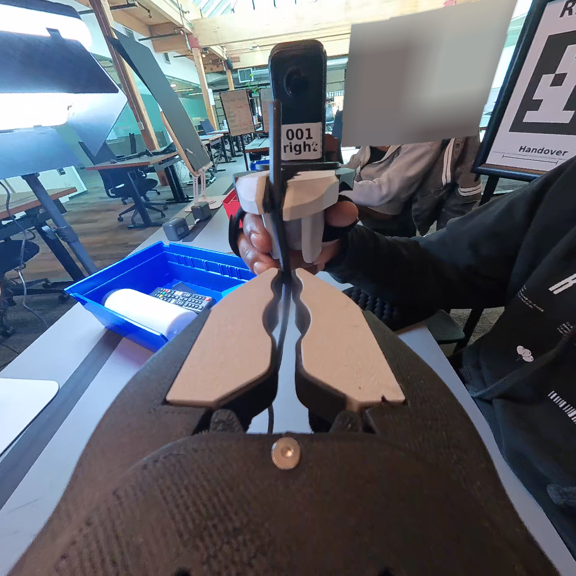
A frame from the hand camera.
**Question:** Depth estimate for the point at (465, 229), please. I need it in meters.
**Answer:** Approx. 0.354m

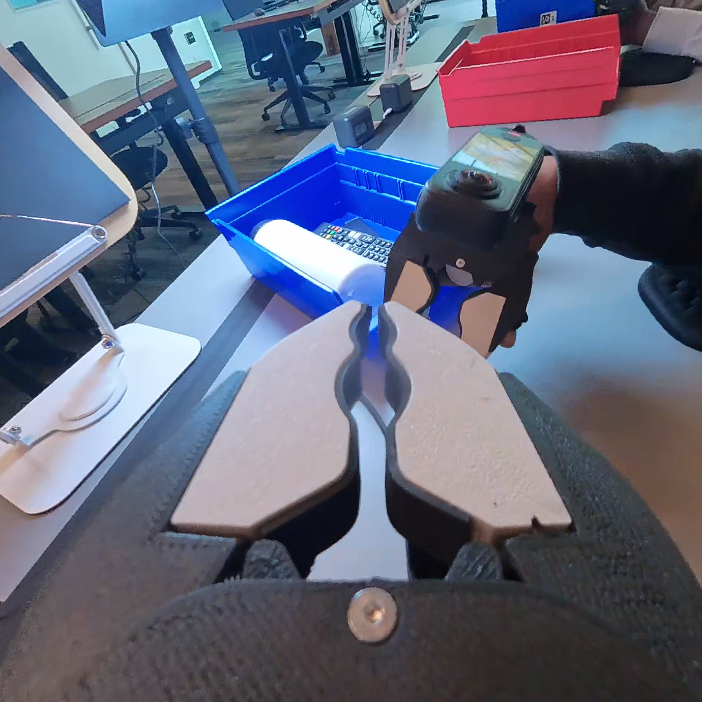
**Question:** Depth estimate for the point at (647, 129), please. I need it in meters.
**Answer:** Approx. 0.589m

